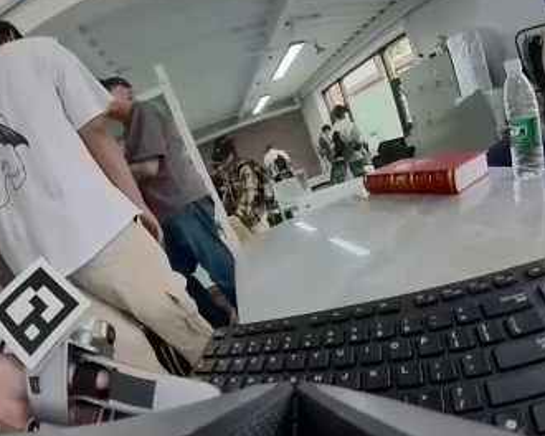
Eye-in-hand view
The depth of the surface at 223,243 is 50.5 in.
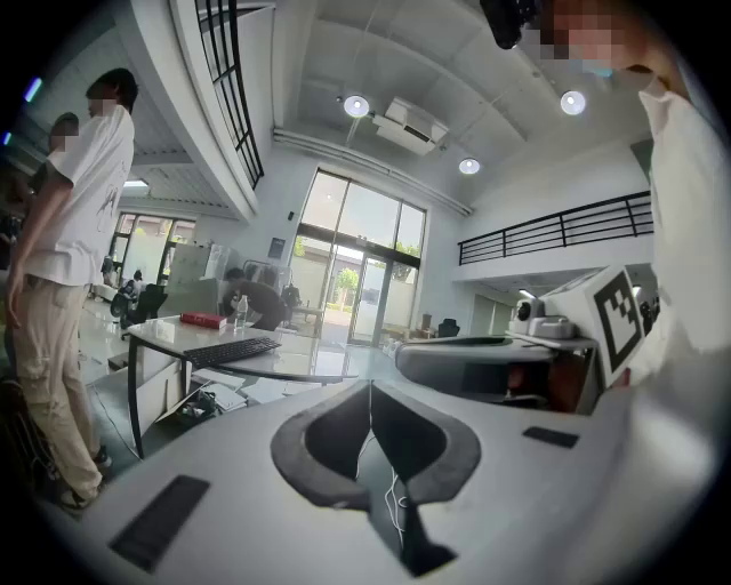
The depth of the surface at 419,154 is 144.4 in.
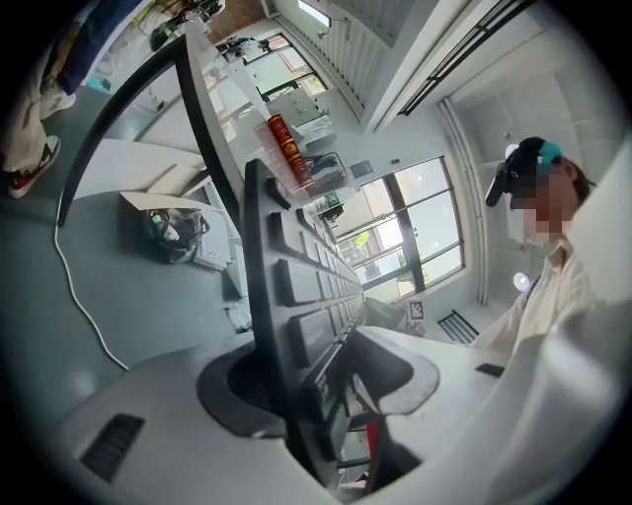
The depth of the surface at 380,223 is 136.7 in.
